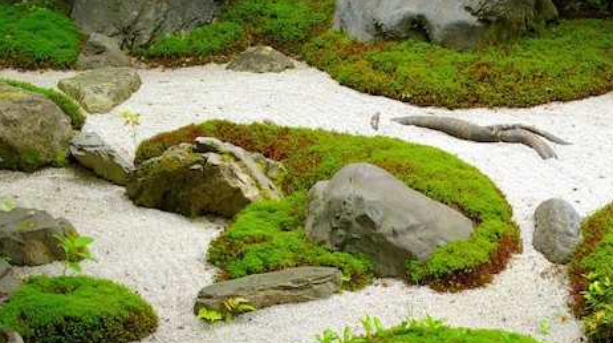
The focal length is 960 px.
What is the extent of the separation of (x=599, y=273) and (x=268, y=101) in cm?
465

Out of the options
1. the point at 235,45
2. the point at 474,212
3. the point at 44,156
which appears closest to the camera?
the point at 474,212

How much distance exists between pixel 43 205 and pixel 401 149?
2.99 metres

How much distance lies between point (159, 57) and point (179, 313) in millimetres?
5966

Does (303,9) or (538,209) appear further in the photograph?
(303,9)

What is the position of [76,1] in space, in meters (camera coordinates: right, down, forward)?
(-2.81, -2.07, 12.67)

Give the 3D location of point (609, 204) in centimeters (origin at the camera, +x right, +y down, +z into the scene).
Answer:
(243, 25, 751)

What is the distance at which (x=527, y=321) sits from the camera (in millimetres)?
6235

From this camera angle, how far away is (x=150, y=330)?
630 centimetres

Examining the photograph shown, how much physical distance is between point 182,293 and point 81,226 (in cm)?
138

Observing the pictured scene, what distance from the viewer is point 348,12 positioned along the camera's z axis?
11.8m

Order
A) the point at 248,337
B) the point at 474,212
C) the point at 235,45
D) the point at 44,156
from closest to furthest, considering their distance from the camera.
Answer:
the point at 248,337
the point at 474,212
the point at 44,156
the point at 235,45

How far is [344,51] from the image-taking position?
11234mm

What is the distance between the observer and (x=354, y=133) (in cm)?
920

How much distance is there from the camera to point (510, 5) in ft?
36.6

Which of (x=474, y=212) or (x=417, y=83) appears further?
(x=417, y=83)

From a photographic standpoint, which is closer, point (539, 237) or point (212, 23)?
point (539, 237)

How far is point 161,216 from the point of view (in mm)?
7984

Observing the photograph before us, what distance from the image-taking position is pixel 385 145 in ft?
28.1

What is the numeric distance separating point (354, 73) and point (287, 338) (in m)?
5.14

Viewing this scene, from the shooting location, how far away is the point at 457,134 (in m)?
9.16

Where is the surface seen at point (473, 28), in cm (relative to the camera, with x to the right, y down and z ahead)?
(190, -163, 1099)

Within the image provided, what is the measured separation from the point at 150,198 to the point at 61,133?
4.53 ft
